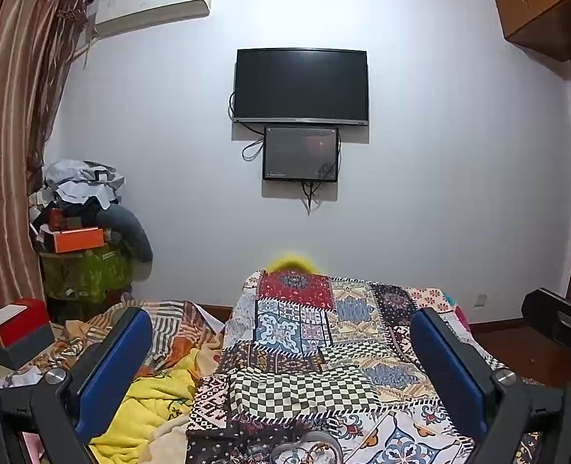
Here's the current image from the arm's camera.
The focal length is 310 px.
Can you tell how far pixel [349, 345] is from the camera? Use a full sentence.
Pixel [349, 345] has a depth from the camera of 0.78 m.

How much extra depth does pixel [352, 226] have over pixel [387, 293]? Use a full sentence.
How much farther pixel [352, 226] is than pixel [387, 293] from the camera: 0.69 m.

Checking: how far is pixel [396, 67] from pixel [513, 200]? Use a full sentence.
Taking depth into account, pixel [396, 67] and pixel [513, 200] are 1.13 m apart.

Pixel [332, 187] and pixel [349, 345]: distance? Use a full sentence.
A string stretched from pixel [332, 187] to pixel [349, 345] would measure 1.05 m.

